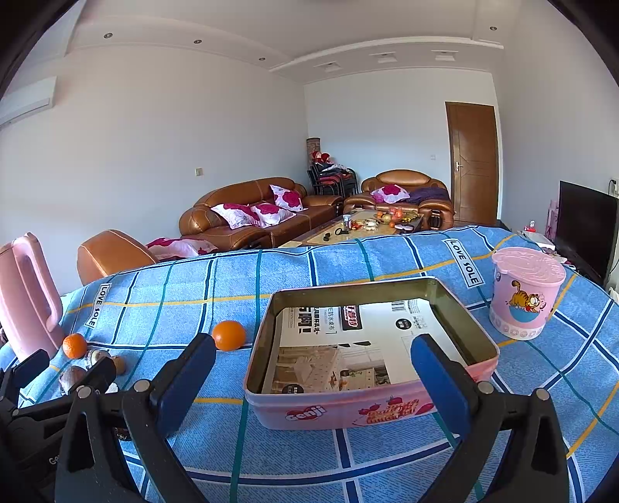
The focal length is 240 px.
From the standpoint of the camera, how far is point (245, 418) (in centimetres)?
16.8

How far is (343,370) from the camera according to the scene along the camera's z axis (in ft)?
0.69

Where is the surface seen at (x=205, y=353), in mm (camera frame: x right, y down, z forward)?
(-47, 38, 92)

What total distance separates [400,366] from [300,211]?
9.441ft

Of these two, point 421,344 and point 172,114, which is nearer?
point 421,344

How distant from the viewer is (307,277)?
1.065ft

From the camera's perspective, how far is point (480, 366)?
132 mm

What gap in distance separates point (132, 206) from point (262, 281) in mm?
2297

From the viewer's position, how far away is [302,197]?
3510 millimetres

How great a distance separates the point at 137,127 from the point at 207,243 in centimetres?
157.4

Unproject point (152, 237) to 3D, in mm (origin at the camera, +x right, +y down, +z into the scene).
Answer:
(-1638, -296, 2034)

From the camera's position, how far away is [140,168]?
1757mm

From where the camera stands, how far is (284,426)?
15.3cm

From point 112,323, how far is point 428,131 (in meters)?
4.42

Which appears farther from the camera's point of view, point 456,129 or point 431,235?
point 456,129

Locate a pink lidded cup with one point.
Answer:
(526, 291)

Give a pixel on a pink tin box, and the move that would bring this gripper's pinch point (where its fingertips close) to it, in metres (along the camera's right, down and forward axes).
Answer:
(371, 348), offset (0.061, 0.050, 0.104)

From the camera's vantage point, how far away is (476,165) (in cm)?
304.8

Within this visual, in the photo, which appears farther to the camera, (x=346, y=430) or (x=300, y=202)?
(x=300, y=202)
